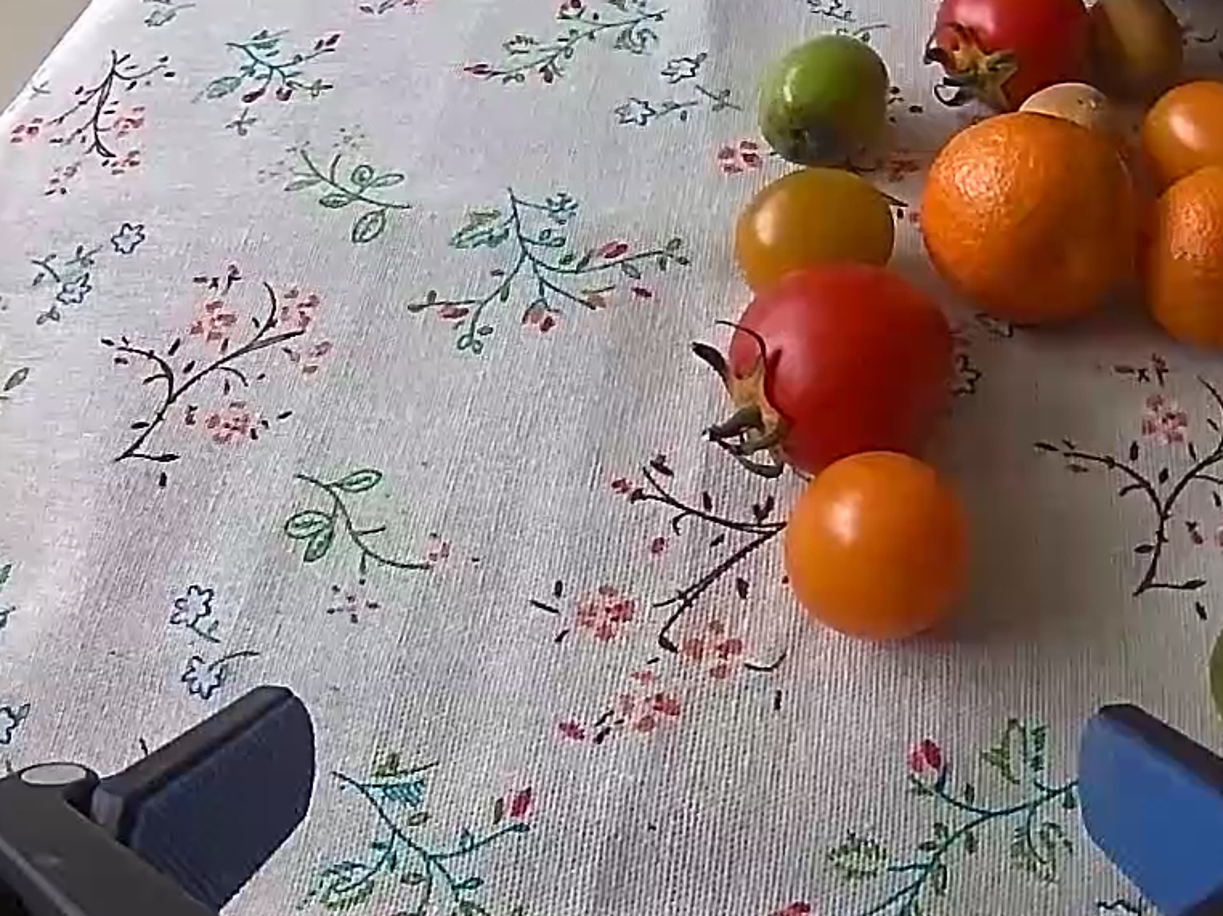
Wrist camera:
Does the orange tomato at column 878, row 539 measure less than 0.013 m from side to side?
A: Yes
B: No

B

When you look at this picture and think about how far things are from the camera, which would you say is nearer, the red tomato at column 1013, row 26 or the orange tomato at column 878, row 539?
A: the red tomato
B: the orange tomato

B

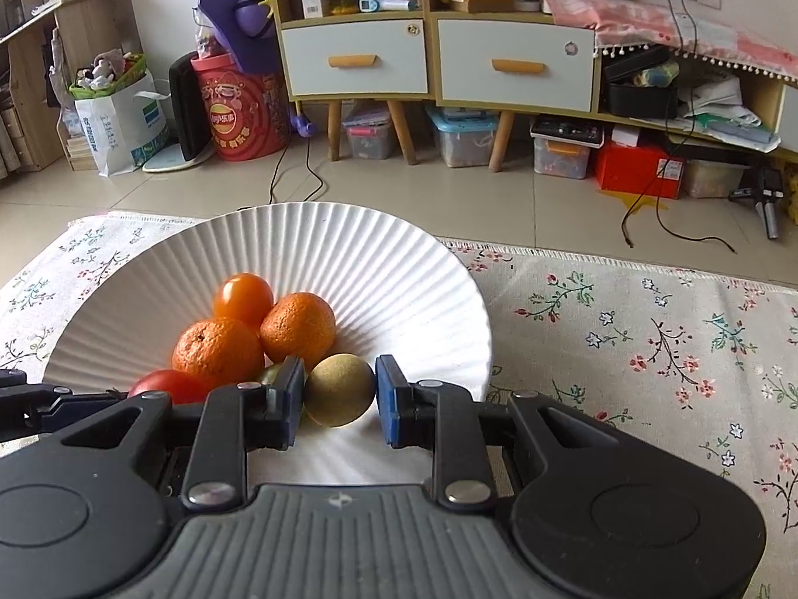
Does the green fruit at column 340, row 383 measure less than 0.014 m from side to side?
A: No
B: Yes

A

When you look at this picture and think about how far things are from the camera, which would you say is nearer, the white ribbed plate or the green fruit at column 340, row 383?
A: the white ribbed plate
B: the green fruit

B

